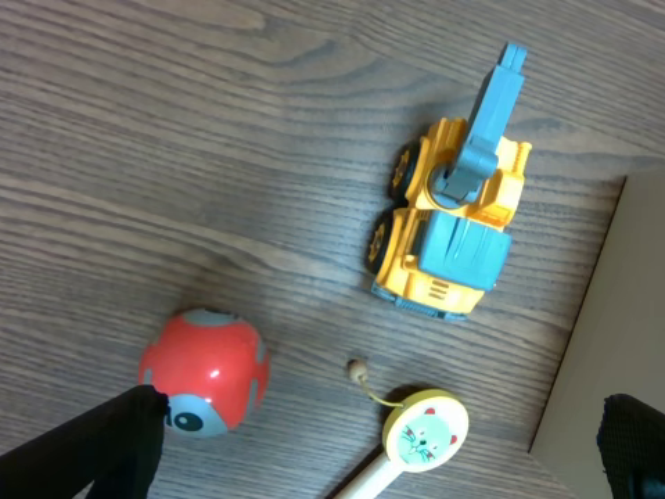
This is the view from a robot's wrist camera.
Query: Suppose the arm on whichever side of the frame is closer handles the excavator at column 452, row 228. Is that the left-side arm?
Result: no
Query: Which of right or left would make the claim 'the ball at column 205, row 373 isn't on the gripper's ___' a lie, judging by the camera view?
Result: left
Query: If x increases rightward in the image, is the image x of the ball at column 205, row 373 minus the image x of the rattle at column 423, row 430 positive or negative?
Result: negative
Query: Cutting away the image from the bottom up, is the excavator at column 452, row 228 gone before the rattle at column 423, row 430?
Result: no
